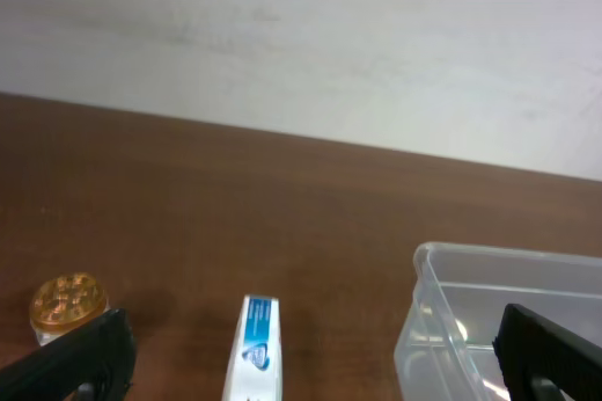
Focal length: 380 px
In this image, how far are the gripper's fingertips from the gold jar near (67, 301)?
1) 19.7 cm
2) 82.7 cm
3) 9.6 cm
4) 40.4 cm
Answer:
1
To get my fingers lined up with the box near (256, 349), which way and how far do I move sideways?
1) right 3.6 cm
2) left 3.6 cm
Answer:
2
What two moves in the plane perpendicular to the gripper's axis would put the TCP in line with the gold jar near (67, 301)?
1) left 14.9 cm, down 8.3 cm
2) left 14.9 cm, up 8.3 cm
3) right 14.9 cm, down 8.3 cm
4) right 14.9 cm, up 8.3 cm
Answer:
1
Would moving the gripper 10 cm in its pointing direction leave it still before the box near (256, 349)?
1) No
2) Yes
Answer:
1
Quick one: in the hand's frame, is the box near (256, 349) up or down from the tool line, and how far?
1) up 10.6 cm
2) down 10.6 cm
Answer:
2
